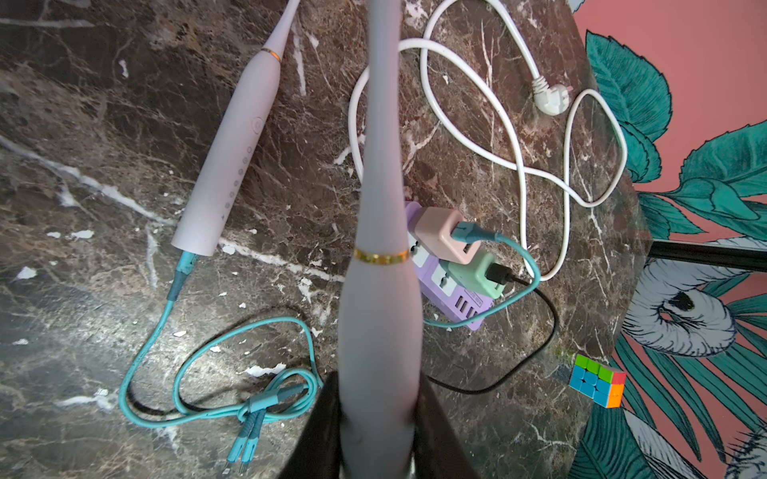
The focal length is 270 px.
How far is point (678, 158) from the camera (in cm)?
49.6
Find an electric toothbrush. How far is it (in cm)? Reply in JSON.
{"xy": [219, 180], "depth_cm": 17.1}
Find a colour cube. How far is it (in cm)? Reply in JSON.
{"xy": [597, 381], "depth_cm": 44.4}
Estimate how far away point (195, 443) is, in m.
0.195
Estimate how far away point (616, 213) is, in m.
0.515
